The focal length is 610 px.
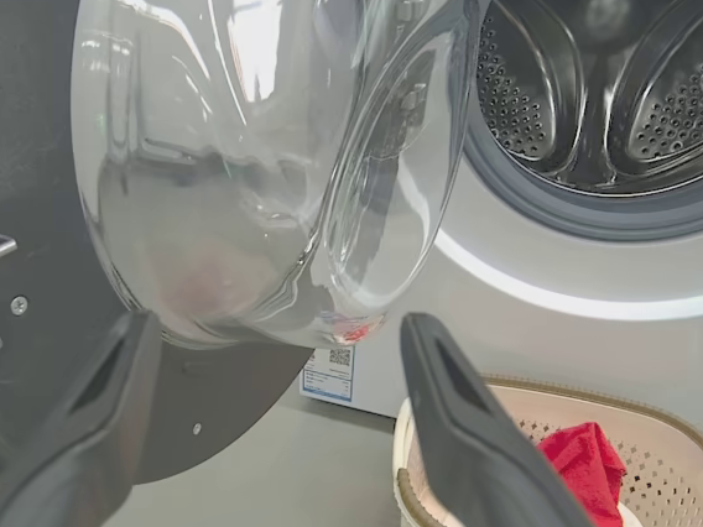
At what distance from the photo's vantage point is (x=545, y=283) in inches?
24.37

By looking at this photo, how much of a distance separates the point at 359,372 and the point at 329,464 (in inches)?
4.32

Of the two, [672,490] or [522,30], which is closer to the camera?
[672,490]

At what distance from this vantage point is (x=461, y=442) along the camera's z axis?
77 mm

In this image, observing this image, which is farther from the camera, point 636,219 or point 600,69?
point 600,69

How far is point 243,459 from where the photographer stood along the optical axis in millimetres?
680

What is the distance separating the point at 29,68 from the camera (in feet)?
0.625

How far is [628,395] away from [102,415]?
0.650 m

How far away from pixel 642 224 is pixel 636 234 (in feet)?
0.036

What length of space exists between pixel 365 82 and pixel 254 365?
0.187 metres

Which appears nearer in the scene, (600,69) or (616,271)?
(616,271)

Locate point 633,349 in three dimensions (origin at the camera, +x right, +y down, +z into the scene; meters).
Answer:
(0.272, 0.085, 0.610)

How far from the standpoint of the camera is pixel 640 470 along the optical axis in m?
0.622

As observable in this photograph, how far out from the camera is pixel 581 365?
0.633 m

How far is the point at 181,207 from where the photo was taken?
243mm

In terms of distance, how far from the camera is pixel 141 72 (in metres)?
0.219

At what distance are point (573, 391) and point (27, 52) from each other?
58.3 cm

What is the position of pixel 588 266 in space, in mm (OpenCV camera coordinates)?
(227, 4, 604)

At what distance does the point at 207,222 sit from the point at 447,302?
1.390 feet

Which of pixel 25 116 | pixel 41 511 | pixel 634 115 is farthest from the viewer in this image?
pixel 634 115

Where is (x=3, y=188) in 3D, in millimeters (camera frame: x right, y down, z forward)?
(-116, -25, 190)

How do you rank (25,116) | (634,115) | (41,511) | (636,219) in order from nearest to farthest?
(41,511), (25,116), (636,219), (634,115)

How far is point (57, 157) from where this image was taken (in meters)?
0.209
